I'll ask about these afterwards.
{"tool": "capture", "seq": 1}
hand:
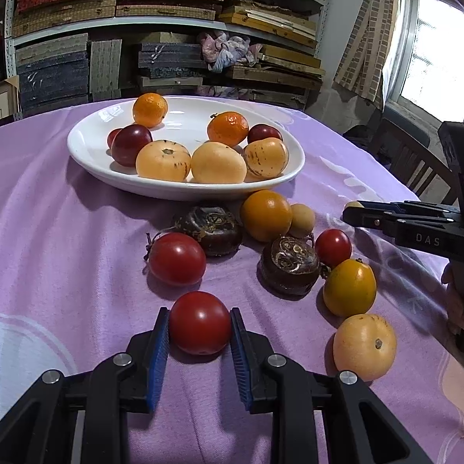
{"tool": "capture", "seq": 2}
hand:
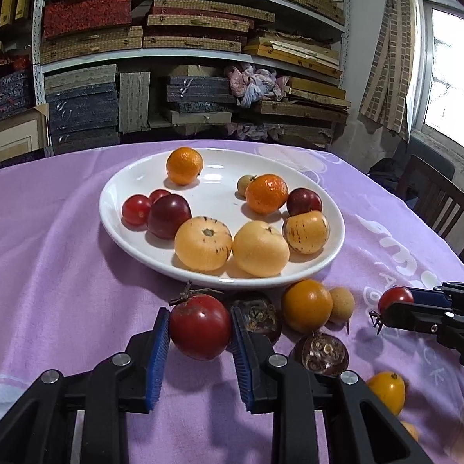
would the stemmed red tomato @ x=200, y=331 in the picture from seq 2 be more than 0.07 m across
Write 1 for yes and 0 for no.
0
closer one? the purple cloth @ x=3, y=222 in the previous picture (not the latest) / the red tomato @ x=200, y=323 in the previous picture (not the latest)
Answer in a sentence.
Of the purple cloth @ x=3, y=222 in the previous picture (not the latest) and the red tomato @ x=200, y=323 in the previous picture (not the latest), the one in front from the camera's view is the red tomato.
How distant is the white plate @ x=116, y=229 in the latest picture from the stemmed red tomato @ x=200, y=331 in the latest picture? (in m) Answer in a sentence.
The white plate @ x=116, y=229 in the latest picture lies at a distance from the stemmed red tomato @ x=200, y=331 in the latest picture of about 0.124 m.
